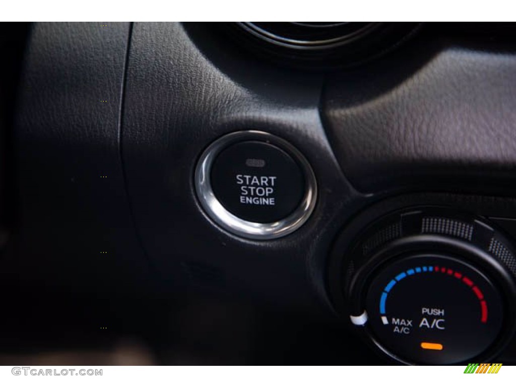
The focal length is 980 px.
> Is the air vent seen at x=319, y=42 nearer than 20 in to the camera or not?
yes
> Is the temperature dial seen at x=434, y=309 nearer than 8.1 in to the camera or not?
no
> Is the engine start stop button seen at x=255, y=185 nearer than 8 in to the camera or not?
no
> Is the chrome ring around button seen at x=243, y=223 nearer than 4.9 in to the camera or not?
no
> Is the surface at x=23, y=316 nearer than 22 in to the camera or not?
yes
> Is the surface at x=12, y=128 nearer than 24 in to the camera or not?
yes
